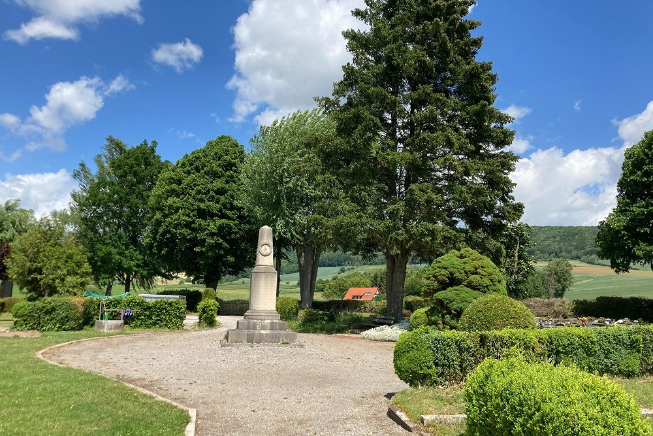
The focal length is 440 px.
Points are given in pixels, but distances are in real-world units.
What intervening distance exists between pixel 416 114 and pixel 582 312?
17.4 meters

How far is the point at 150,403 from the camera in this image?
24.3 feet

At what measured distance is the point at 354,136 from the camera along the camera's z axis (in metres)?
21.7

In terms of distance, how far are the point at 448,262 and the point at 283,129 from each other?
19696mm

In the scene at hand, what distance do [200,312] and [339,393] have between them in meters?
16.4

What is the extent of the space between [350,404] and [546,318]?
17.5 meters

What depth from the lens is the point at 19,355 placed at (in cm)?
1189

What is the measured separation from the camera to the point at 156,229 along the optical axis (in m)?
34.1

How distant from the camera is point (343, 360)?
13625mm

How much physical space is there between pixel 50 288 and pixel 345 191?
1646 cm

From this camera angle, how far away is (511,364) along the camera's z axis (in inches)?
206

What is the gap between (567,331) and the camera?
29.4 ft

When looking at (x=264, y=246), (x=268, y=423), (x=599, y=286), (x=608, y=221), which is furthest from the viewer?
(x=599, y=286)

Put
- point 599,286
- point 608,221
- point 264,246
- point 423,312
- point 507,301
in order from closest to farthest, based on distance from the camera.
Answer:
point 507,301 < point 423,312 < point 264,246 < point 608,221 < point 599,286

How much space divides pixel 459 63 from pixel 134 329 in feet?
66.8

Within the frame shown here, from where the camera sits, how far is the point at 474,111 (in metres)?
21.2

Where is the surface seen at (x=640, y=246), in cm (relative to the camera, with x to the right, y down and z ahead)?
(1881, 168, 2612)

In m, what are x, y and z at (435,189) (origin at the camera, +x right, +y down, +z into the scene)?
(5.24, -1.38, 20.91)

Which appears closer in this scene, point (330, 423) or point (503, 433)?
point (503, 433)

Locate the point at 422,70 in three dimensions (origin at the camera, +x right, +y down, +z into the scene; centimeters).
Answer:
(482, -739, 2186)

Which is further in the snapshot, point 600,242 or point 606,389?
point 600,242

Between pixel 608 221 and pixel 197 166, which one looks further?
pixel 197 166

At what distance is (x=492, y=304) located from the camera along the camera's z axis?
1015 centimetres
